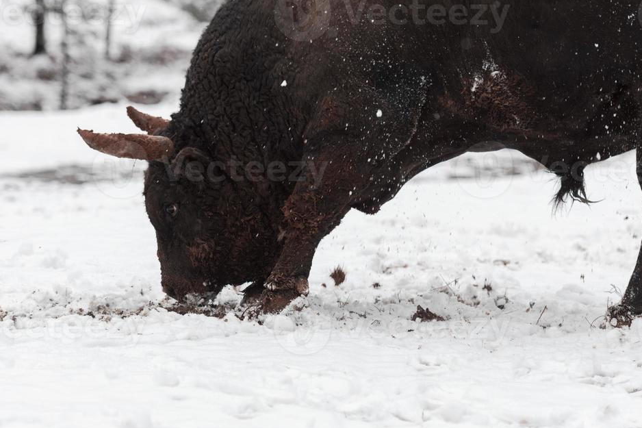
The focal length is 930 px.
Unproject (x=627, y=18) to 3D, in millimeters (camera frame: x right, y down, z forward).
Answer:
(1974, -1254, 5917)

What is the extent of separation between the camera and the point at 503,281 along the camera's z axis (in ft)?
27.4

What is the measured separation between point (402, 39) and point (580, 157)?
163cm

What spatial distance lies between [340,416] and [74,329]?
2.29 metres

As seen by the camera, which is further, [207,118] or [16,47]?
[16,47]

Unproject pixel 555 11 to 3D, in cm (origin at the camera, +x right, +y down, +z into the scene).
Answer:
(152, -131, 599)

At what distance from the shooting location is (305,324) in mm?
6461

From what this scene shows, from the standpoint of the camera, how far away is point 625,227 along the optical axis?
11629 mm

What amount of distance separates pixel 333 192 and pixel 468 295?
1.77 m

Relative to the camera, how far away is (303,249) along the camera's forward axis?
6.77 m

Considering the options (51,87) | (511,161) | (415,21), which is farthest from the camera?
(51,87)

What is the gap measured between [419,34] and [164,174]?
2.20 m

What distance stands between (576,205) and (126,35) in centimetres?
2448

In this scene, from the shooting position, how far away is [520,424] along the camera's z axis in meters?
4.37

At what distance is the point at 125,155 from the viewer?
6564mm

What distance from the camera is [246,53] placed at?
22.9ft

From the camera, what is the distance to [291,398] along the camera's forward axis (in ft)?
15.1

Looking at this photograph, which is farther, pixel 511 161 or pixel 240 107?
pixel 511 161

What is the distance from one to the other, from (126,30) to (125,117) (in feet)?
38.8

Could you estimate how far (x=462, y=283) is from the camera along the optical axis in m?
8.23

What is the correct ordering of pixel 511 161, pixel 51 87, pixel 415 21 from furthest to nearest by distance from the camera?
pixel 51 87, pixel 511 161, pixel 415 21

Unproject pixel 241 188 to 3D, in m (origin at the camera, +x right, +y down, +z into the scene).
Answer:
(-0.60, -0.19, 7.12)

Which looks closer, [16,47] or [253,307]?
[253,307]
